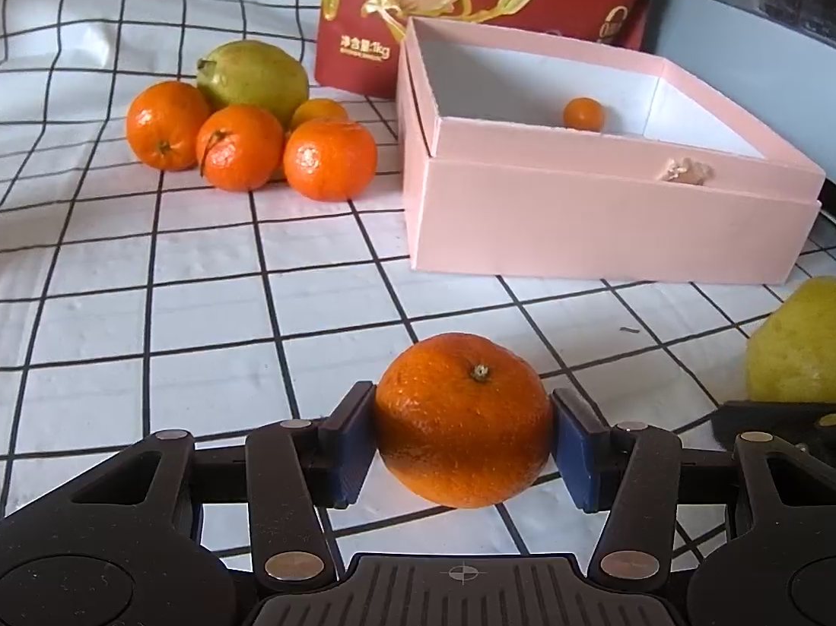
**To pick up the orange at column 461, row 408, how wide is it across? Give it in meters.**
0.041m

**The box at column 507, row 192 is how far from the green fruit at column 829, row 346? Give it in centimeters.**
13.1cm

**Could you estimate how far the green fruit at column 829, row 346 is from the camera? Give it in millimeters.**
152mm

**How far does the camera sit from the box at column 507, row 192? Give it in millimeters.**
220mm

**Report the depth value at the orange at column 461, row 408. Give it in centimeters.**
12.5cm

